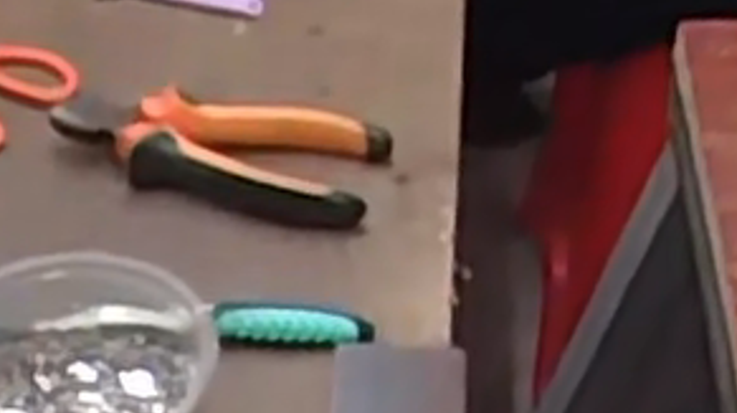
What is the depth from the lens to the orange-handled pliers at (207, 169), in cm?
72.9
